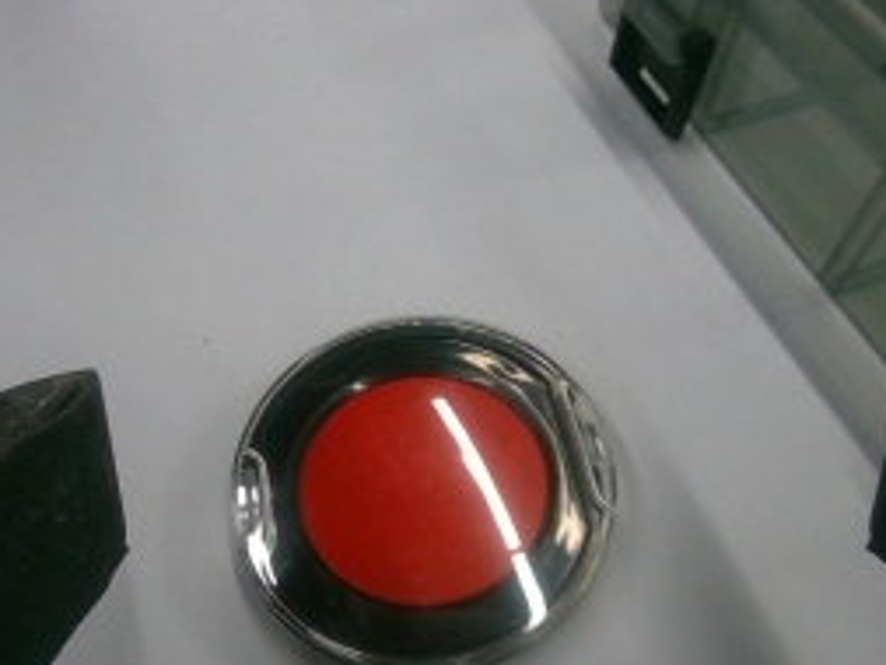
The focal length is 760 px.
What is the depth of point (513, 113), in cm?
17.5
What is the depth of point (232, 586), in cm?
12.3
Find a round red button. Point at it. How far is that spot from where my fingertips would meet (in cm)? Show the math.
Where the fingertips would meet: pixel (500, 453), depth ≈ 11.2 cm
Round red button: pixel (425, 491), depth ≈ 12.3 cm
Forward = object depth - fingertip depth = 12.3 - 11.2 = 1.1 cm
Right of the fingertips ≈ -1.1 cm
Down from the fingertips ≈ 0.7 cm
Straight-line distance = sqrt(forward^2 + right^2 + down^2) = sqrt(1.1^2 + (-1.1)^2 + 0.7^2) = 1.7 cm
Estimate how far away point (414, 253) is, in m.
0.155
